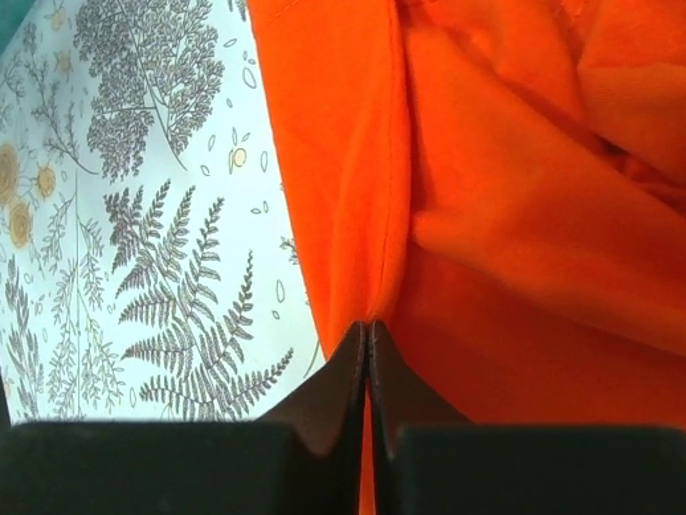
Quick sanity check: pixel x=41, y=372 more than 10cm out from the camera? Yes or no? yes
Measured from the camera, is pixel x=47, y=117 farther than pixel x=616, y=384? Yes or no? yes
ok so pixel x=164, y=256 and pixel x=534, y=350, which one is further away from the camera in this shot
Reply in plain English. The farther one is pixel x=164, y=256.
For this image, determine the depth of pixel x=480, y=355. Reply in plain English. Somewhere near 14.5cm.
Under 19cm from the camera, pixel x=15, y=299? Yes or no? no
